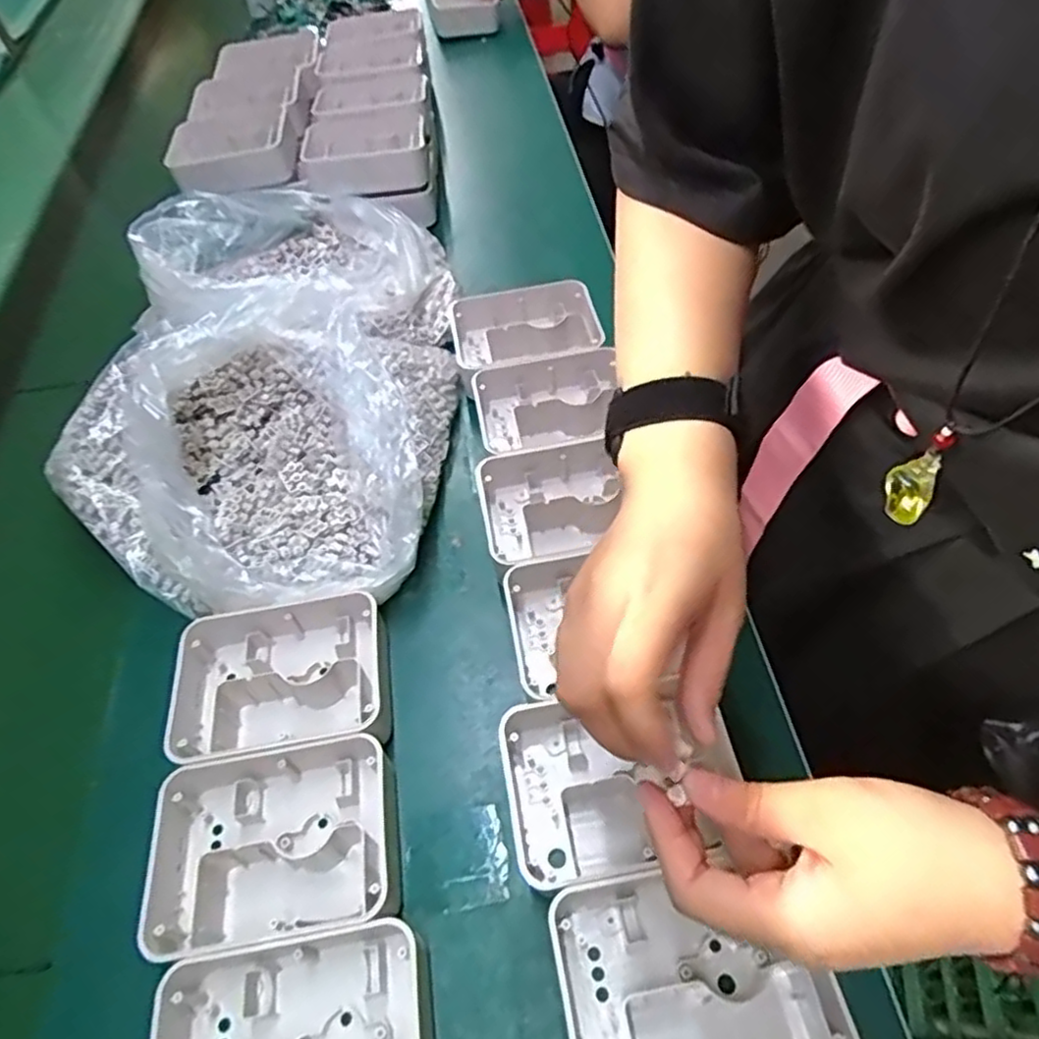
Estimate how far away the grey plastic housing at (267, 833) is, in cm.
39.4
